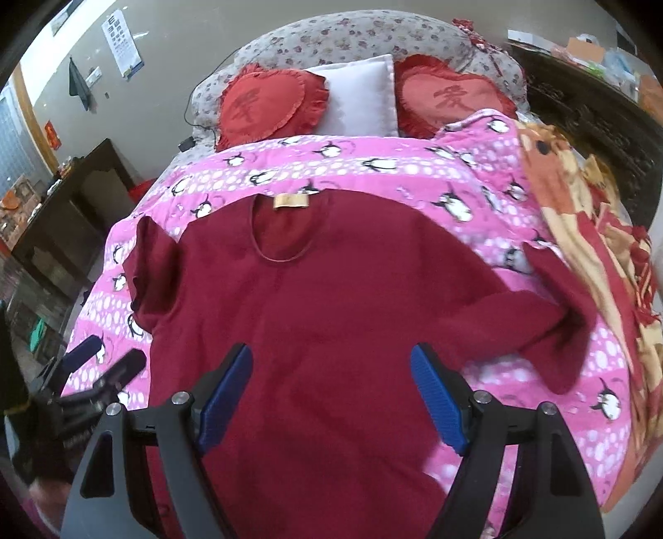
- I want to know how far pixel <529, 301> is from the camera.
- Pixel <529, 301> sits about 19.5 centimetres away.
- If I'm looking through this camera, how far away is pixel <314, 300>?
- Roughly 26.3 centimetres from the viewpoint.
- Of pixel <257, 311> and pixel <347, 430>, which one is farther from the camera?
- Pixel <257, 311> is farther.
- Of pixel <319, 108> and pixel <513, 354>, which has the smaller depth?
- Pixel <513, 354> is closer.
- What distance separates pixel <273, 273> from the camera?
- Estimated at 28.7 centimetres.
